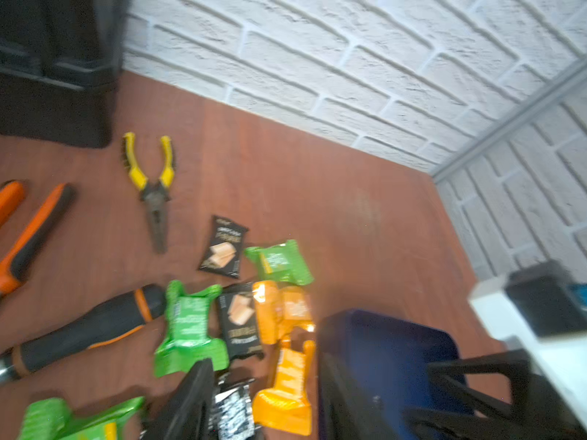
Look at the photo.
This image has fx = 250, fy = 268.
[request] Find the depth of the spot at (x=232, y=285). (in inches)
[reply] 11.4 in
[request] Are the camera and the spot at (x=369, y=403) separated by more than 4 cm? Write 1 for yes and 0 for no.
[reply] 1
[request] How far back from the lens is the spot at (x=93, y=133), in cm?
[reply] 26.8 cm
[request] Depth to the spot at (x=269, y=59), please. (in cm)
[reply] 43.4 cm
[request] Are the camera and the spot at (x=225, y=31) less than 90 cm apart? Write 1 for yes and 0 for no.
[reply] 1
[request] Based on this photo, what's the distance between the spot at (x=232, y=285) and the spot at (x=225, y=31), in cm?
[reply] 37.0 cm
